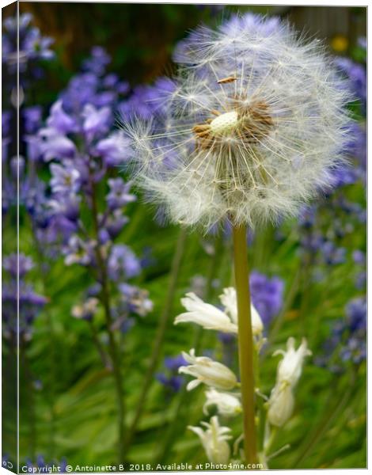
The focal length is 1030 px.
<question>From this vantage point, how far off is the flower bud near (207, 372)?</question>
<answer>~0.241 m</answer>
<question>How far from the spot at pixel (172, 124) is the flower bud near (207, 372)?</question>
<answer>~0.071 m</answer>
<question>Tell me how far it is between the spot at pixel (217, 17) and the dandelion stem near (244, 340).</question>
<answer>~0.144 m</answer>
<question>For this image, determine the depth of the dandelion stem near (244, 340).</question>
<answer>~0.233 m</answer>
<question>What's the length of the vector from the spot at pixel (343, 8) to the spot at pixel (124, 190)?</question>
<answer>~0.096 m</answer>
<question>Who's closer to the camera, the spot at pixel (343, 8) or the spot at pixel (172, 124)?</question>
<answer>the spot at pixel (172, 124)</answer>
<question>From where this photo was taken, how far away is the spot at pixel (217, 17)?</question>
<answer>~0.340 m</answer>
